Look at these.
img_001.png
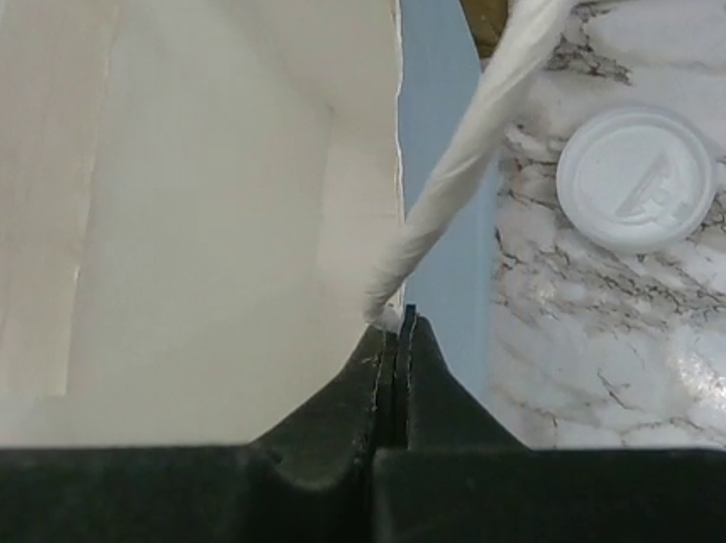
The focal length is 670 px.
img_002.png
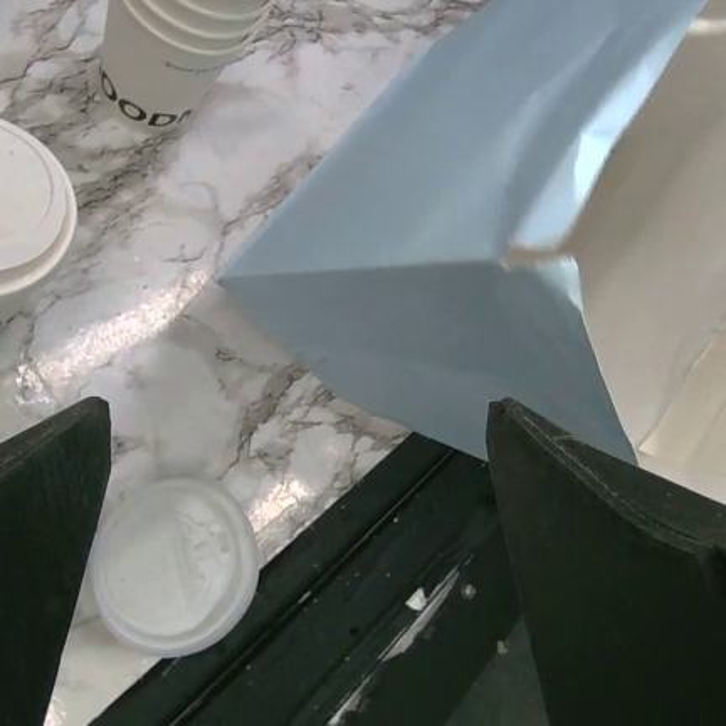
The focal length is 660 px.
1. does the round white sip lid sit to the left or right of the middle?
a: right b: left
b
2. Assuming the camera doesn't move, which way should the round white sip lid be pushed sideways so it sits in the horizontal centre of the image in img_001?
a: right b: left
b
